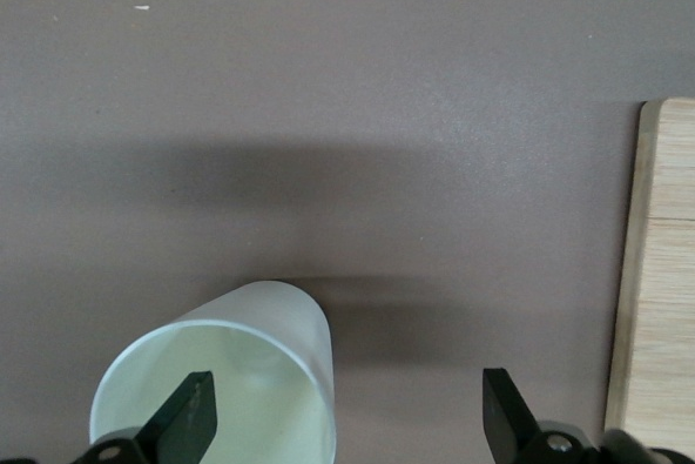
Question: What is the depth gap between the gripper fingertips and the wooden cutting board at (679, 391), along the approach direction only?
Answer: 38 mm.

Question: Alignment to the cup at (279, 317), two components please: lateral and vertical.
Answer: Left 23 mm, up 23 mm.

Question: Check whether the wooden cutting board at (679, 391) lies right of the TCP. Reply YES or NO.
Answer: YES.

